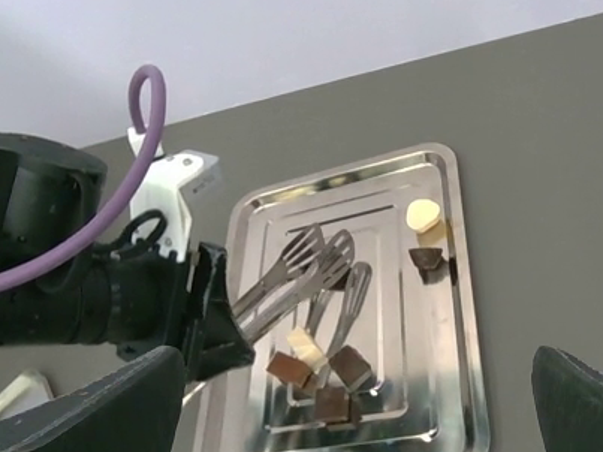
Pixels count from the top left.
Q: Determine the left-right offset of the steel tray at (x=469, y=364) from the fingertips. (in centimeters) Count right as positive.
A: 8.3
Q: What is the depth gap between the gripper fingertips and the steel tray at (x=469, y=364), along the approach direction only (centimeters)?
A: 16.9
